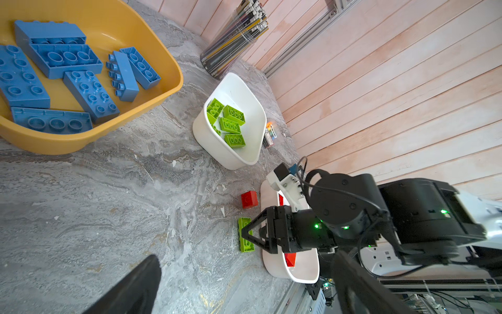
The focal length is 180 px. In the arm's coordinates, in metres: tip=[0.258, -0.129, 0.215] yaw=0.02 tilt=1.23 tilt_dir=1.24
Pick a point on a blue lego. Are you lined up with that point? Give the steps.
Blue lego: pixel (147, 76)
Going straight down, the gripper lands at: (126, 283)
Gap right in the picture ≈ -0.078 m (measured parallel to the ground, though from here the point appears right of the landing spot)
Gap up in the picture ≈ 0.287 m
Picture right, in the arm's axes = (cos(yaw), sin(yaw)) = (cos(0.02), sin(0.02)) = (1.000, 0.020)
Picture up, in the arm's axes = (-sin(yaw), cos(yaw)) = (-0.020, 1.000)
Move = gap right × picture right + gap up × picture up = -0.078 × (1.000, 0.020) + 0.287 × (-0.020, 1.000) = (-0.084, 0.285) m
New position = tip + move = (0.258, -0.129) + (-0.084, 0.285) = (0.174, 0.156) m
Distance to move = √((-0.084)² + 0.285²) = 0.297 m
Lined up (within 0.02 m)? 0.297 ≥ 0.02, so no
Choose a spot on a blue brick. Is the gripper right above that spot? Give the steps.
Blue brick: pixel (87, 90)
Going straight down, the gripper lands at: (126, 283)
Gap right in the picture ≈ -0.128 m
Gap up in the picture ≈ 0.200 m
Picture right, in the arm's axes = (cos(yaw), sin(yaw)) = (cos(0.02), sin(0.02)) = (1.000, 0.020)
Picture up, in the arm's axes = (-sin(yaw), cos(yaw)) = (-0.020, 1.000)
Move = gap right × picture right + gap up × picture up = -0.128 × (1.000, 0.020) + 0.200 × (-0.020, 1.000) = (-0.132, 0.197) m
New position = tip + move = (0.258, -0.129) + (-0.132, 0.197) = (0.126, 0.068) m
Distance to move = √((-0.132)² + 0.197²) = 0.237 m
Lined up (within 0.02 m)? 0.237 ≥ 0.02, so no
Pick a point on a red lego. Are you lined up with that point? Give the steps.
Red lego: pixel (250, 197)
Going straight down, the gripper lands at: (126, 283)
Gap right in the picture ≈ 0.194 m
Gap up in the picture ≈ 0.158 m
Picture right, in the arm's axes = (cos(yaw), sin(yaw)) = (cos(0.02), sin(0.02)) = (1.000, 0.020)
Picture up, in the arm's axes = (-sin(yaw), cos(yaw)) = (-0.020, 1.000)
Move = gap right × picture right + gap up × picture up = 0.194 × (1.000, 0.020) + 0.158 × (-0.020, 1.000) = (0.191, 0.162) m
New position = tip + move = (0.258, -0.129) + (0.191, 0.162) = (0.449, 0.033) m
Distance to move = √(0.191² + 0.162²) = 0.250 m
Lined up (within 0.02 m)? 0.250 ≥ 0.02, so no
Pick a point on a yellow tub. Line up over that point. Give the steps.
Yellow tub: pixel (114, 27)
Going straight down, the gripper lands at: (126, 283)
Gap right in the picture ≈ -0.150 m
Gap up in the picture ≈ 0.338 m
Picture right, in the arm's axes = (cos(yaw), sin(yaw)) = (cos(0.02), sin(0.02)) = (1.000, 0.020)
Picture up, in the arm's axes = (-sin(yaw), cos(yaw)) = (-0.020, 1.000)
Move = gap right × picture right + gap up × picture up = -0.150 × (1.000, 0.020) + 0.338 × (-0.020, 1.000) = (-0.157, 0.335) m
New position = tip + move = (0.258, -0.129) + (-0.157, 0.335) = (0.101, 0.206) m
Distance to move = √((-0.157)² + 0.335²) = 0.370 m
Lined up to begin with (within 0.02 m)? 0.370 ≥ 0.02, so no
